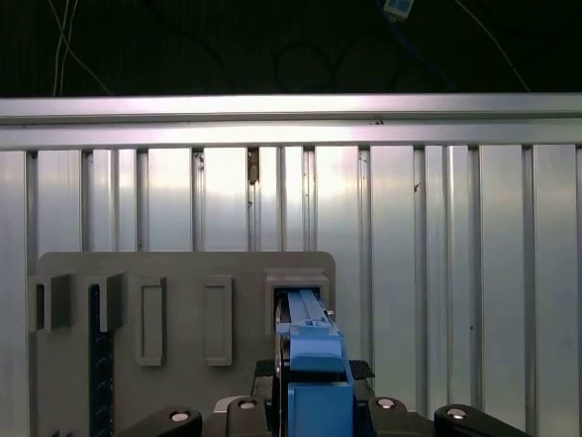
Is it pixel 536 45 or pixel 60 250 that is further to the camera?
pixel 536 45

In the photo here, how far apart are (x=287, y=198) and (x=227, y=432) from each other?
198 mm

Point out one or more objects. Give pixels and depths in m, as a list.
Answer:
- tray (173,278): 0.270 m
- disk (313,364): 0.128 m

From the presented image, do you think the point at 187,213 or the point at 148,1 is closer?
the point at 187,213

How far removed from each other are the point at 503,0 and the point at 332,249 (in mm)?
1235

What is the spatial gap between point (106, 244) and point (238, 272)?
0.322 feet

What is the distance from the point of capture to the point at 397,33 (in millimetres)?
1134

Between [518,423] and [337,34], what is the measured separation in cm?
108.5

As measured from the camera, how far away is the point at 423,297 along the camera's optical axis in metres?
0.286

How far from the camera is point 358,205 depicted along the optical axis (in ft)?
0.936

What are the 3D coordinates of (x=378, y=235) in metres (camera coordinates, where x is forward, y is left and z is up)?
(0.285, -0.063, -0.012)

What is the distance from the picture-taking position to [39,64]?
1122mm

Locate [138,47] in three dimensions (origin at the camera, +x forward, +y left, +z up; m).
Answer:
(1.128, 0.442, 0.495)

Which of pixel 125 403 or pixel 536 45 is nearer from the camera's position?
pixel 125 403

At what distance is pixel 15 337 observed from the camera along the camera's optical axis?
27.6 cm

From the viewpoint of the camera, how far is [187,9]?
3.710 ft

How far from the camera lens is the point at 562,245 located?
0.288m

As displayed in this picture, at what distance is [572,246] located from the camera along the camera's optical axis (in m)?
0.288
